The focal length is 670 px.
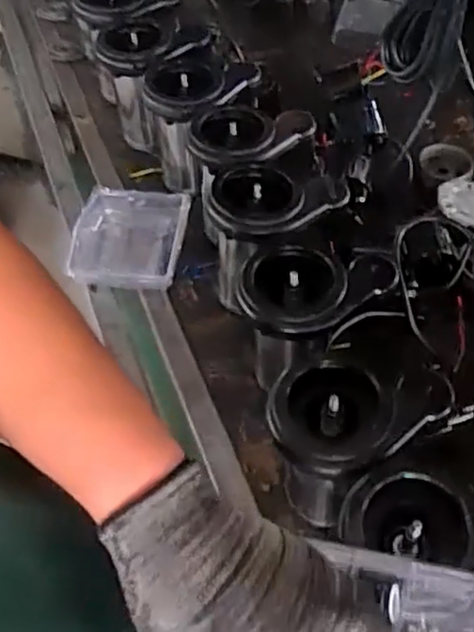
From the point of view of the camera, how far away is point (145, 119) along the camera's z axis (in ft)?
3.683

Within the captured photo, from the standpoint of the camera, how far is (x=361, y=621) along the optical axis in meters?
0.359

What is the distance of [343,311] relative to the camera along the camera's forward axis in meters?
0.691

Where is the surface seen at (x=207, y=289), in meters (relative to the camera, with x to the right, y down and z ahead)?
(-0.037, -0.040, 0.947)

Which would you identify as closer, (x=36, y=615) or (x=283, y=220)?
(x=36, y=615)

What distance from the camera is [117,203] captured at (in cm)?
102.4

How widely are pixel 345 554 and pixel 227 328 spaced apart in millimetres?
496

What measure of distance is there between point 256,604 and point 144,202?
0.763 meters

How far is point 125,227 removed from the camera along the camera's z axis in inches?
40.33

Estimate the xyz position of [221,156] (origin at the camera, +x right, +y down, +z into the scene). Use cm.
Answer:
(-1.6, -20.4, 84.7)

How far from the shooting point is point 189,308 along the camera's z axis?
37.15 inches

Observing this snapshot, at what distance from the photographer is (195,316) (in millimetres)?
937

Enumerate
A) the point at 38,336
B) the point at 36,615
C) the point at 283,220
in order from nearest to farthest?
the point at 36,615, the point at 38,336, the point at 283,220

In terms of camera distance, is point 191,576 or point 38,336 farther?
point 38,336

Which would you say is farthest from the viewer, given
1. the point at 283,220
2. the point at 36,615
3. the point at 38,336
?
the point at 283,220

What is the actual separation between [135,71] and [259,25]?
40.9cm

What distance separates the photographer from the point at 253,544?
1.210 feet

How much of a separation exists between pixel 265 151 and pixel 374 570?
564 mm

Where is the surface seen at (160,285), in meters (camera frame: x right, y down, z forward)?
(-0.099, -0.044, 0.922)

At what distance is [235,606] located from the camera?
0.347 m

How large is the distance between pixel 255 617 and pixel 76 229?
75.2 centimetres

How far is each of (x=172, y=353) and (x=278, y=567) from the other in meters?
0.546
